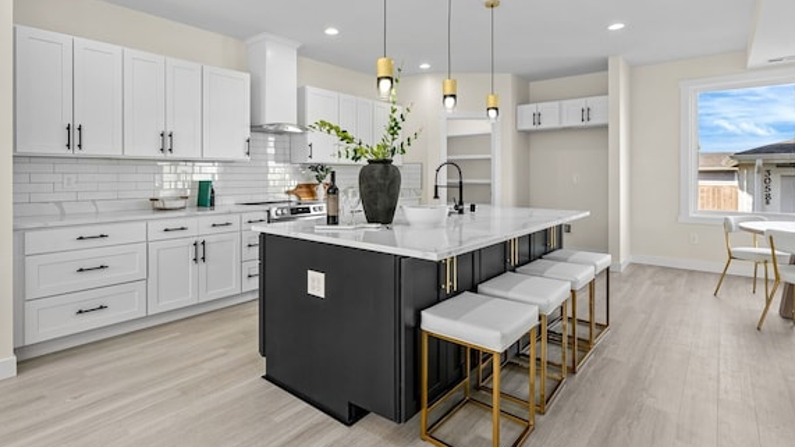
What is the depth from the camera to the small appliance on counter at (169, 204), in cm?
387.1
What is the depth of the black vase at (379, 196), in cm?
254.1
